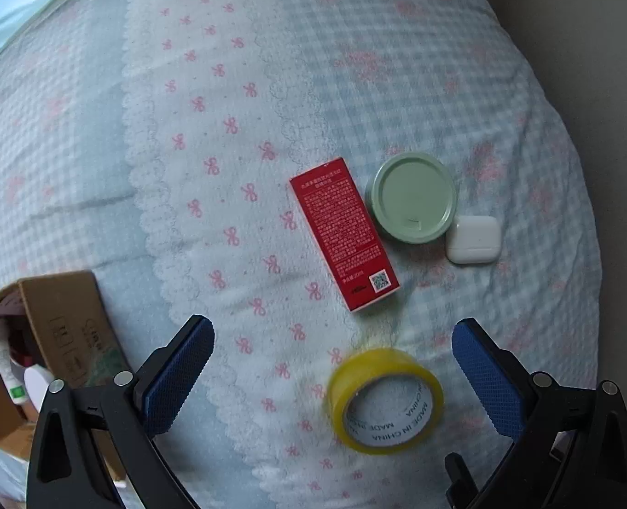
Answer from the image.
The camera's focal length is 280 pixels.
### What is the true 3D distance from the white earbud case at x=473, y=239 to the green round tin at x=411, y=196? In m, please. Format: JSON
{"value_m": 0.081}

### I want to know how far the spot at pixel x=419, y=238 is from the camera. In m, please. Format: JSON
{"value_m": 0.196}

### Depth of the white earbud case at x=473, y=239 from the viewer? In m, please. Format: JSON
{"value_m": 0.222}

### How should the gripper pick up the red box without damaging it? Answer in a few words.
Grip its long sides gently

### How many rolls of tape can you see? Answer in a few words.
Just one roll

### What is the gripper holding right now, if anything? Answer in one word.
Nothing

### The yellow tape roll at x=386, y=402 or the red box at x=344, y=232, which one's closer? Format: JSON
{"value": "red box"}

